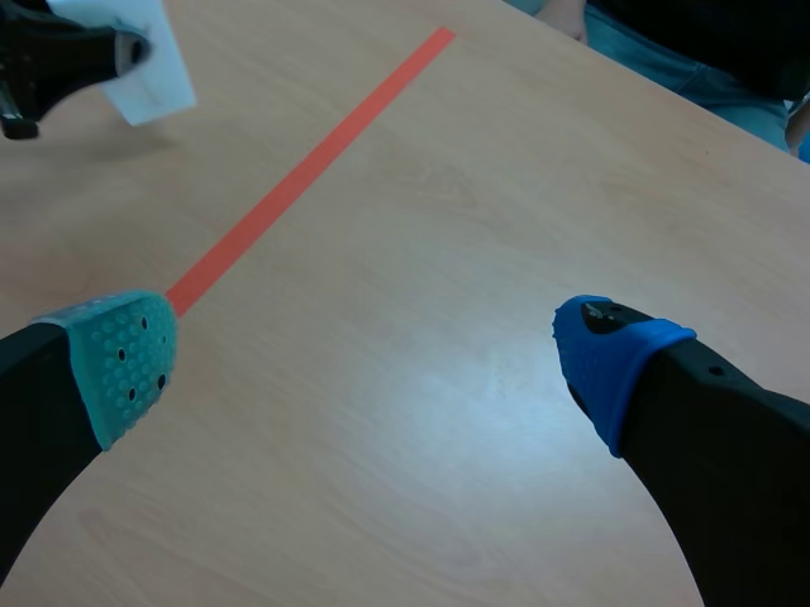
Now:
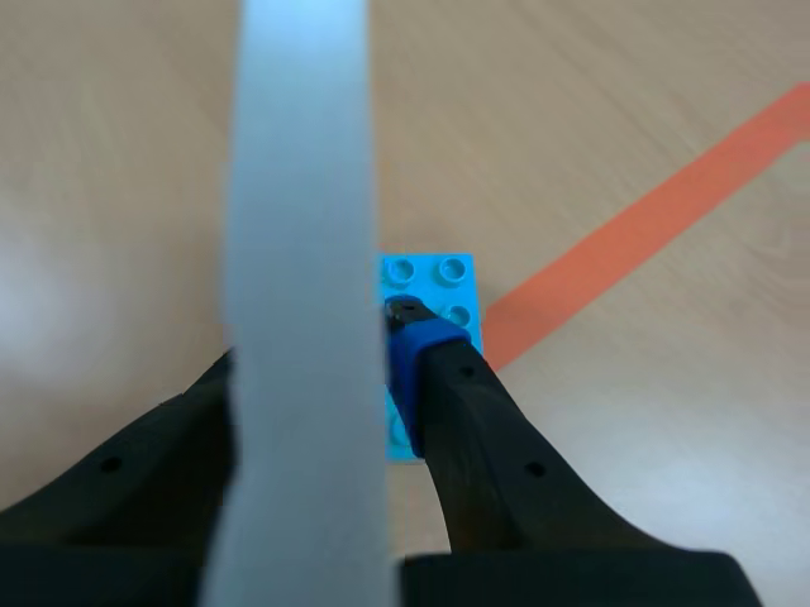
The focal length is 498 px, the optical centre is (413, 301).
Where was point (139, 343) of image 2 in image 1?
[100, 252]
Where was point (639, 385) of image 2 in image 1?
[343, 216]
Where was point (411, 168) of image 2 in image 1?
[216, 149]
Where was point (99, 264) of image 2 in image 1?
[61, 224]
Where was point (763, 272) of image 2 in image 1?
[390, 162]
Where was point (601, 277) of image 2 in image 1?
[319, 178]
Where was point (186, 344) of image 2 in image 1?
[126, 247]
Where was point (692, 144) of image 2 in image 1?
[351, 114]
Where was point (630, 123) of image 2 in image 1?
[320, 109]
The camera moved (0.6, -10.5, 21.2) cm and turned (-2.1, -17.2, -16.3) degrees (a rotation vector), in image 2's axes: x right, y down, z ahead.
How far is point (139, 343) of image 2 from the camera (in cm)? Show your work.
Match in image 1: (100, 252)
Lens distortion: small
Corrected for the turn = (100, 252) rotated by (2.1, 17.2, 16.3) degrees = (302, 184)
Shift in x = 302 - 139 = 163 px
Pixels from centre = 302 - 413 = -111 px
Depth = (focal length * move right - pixels from centre * move ahead) / shift = (498 * 0.6 - (-111) * 21.2) / 163 = (298.8 - (-2353.2)) / 163 = 2652 / 163 = 16.3 cm
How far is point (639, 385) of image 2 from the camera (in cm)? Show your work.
Match in image 1: (343, 216)
Lens distortion: small
Corrected for the turn = (343, 216) rotated by (2.1, 17.2, 16.3) degrees = (522, 201)
Shift in y = 201 - 385 = -184 px
Pixels from centre = 201 - 301 = -100 px
Depth = (focal length * move down - pixels from centre * move ahead) / shift = (498 * (-10.5) - (-100) * 21.2) / (-184) = (-5229 - (-2120)) / (-184) = -3109 / (-184) = 16.9 cm
